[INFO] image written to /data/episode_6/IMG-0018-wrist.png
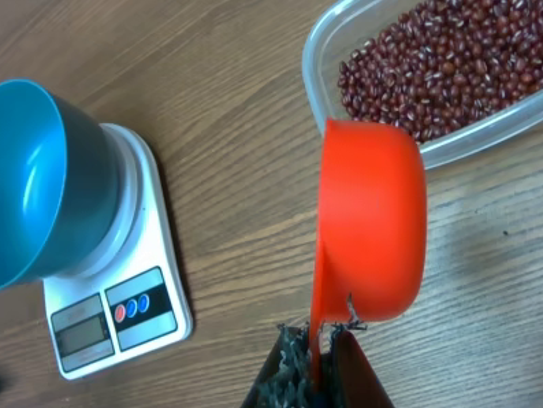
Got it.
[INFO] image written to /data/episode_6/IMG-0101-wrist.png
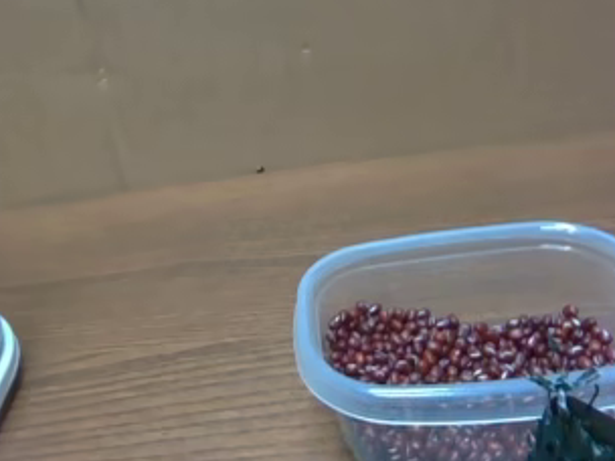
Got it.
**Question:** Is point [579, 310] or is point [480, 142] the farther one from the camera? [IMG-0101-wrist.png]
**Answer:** The farther one is point [480, 142].

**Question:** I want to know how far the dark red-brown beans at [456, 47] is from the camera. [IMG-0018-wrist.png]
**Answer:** Estimated at 248 millimetres.

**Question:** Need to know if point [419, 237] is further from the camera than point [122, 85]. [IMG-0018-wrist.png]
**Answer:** Nope

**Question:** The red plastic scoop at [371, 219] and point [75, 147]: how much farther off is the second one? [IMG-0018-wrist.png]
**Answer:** Roughly 259 millimetres farther from the camera.

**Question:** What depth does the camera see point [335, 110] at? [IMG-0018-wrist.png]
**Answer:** Looks like 273 millimetres.

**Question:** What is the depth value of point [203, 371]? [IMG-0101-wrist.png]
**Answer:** Its depth is about 395 millimetres.

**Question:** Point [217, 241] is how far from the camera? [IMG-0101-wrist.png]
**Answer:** Estimated at 531 millimetres.

